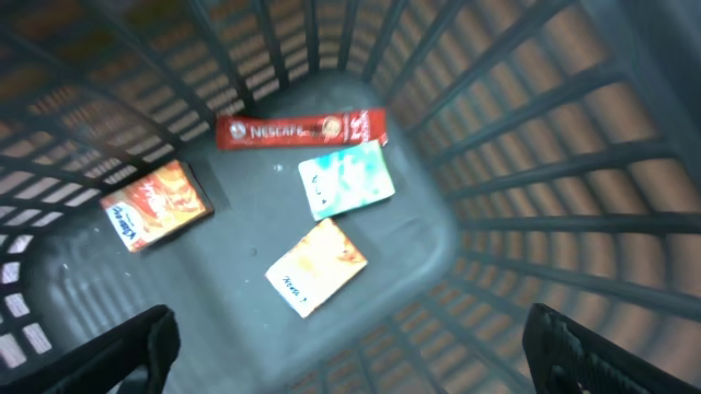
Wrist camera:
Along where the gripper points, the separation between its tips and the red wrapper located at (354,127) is 0.25 m.
